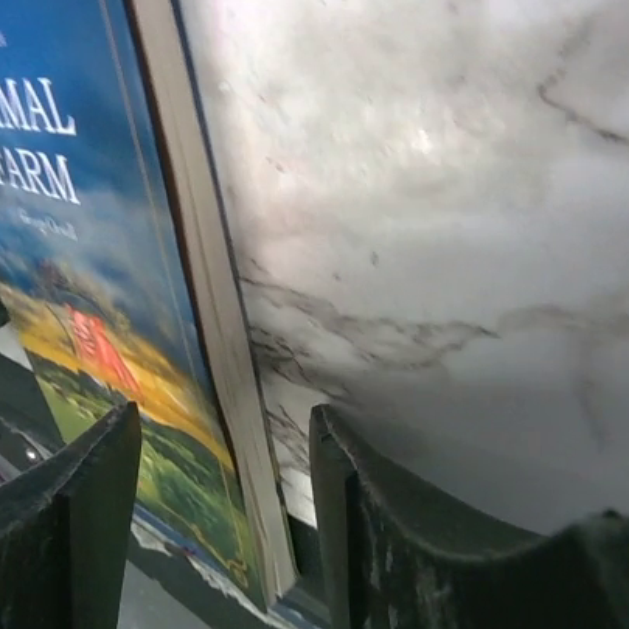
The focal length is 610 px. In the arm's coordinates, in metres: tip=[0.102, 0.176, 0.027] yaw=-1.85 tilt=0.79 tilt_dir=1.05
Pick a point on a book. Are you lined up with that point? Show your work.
Book: pixel (47, 69)
Spot straight below the gripper: (272, 380)
Error right in the picture ~ -0.060 m
Error up in the picture ~ 0.069 m
Picture right, in the arm's axes = (cos(yaw), sin(yaw)) = (cos(-1.85), sin(-1.85)) = (-0.276, -0.961)
Picture up, in the arm's axes = (-sin(yaw), cos(yaw)) = (0.961, -0.276)
Move = error right * picture right + error up * picture up = -0.060 * (-0.276, -0.961) + 0.069 * (0.961, -0.276) = (0.083, 0.039) m
New position = tip + move = (0.102, 0.176) + (0.083, 0.039) = (0.185, 0.215) m
Distance to move = sqrt(0.083**2 + 0.039**2) = 0.092 m
Lined up (within 0.02 m)? 0.092 >= 0.02, so no
